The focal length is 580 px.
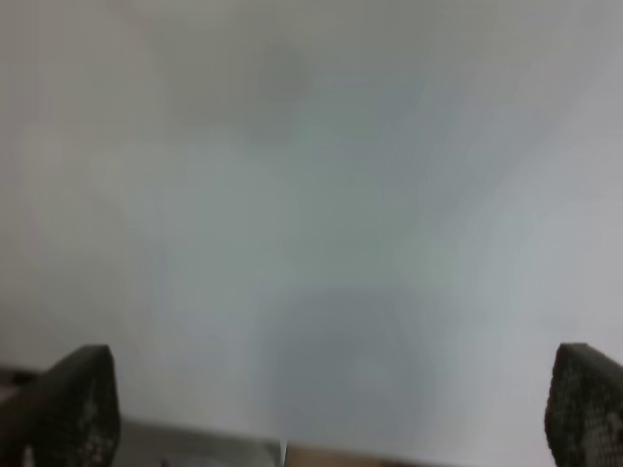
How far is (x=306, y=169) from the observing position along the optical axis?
0.987 ft

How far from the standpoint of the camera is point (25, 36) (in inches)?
11.51

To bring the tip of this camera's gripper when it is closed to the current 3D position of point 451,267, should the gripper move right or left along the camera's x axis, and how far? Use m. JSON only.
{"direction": "right", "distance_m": 0.070}

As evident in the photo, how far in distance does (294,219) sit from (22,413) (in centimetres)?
22.3

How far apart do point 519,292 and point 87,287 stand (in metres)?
0.233

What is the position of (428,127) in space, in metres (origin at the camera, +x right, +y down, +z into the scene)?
(0.059, -0.054, 0.292)

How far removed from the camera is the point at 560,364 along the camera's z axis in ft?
0.371

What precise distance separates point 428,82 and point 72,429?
0.237 m

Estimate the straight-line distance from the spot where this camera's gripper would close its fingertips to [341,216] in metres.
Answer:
0.191

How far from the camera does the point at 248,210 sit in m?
0.308

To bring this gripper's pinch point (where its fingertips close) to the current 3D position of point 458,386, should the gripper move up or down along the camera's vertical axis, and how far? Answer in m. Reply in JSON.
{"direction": "down", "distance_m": 0.052}

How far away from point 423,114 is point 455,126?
0.017 m

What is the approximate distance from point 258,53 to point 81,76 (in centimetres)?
9.0

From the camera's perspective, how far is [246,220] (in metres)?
0.309

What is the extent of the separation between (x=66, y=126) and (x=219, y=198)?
85mm

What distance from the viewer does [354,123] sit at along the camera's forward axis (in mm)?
294

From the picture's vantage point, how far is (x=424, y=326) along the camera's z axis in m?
0.319

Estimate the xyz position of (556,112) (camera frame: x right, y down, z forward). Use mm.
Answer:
(120, -61, 287)

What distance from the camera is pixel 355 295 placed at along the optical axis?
1.039ft

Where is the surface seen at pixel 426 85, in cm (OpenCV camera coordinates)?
(5.7, -7.4, 28.8)

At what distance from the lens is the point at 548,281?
30.9 centimetres

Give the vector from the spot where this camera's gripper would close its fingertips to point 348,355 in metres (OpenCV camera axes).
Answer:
(0.017, 0.035, 0.207)
